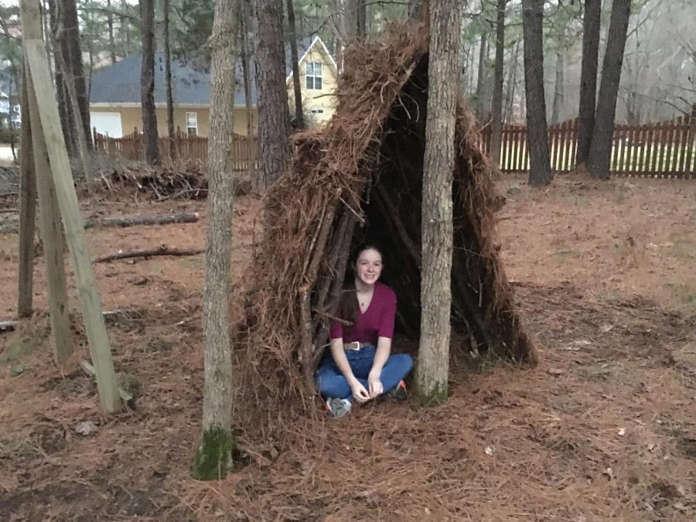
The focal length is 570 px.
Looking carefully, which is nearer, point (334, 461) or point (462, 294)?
point (334, 461)

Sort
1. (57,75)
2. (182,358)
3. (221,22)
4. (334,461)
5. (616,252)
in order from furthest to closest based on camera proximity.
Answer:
(57,75) > (616,252) > (182,358) > (334,461) > (221,22)

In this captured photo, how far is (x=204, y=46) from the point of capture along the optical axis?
298 cm

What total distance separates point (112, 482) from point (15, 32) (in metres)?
24.7

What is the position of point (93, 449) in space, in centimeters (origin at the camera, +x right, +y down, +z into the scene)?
(-153, 114, 344)

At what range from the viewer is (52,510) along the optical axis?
115 inches

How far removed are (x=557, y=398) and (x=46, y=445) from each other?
3307 mm

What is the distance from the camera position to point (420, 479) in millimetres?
3059

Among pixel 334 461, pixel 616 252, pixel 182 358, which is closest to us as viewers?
pixel 334 461

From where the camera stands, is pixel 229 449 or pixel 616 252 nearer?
pixel 229 449

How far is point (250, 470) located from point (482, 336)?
2.14 m

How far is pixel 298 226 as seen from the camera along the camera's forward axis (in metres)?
3.55

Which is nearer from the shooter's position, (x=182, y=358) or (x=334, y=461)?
(x=334, y=461)

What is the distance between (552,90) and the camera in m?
49.7

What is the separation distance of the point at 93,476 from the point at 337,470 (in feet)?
4.45

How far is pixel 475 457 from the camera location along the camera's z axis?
10.6 ft

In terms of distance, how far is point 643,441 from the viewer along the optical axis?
3391 millimetres

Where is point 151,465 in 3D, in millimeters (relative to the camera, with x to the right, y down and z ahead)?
(-1109, 1159, 3234)

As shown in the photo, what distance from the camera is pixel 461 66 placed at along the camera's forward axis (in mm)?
3549

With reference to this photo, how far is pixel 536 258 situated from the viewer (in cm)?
782

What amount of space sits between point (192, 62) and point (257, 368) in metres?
19.6

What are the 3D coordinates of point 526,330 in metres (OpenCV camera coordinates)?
(1.38, 0.54, 4.42)

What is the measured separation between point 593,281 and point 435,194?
3.92 m
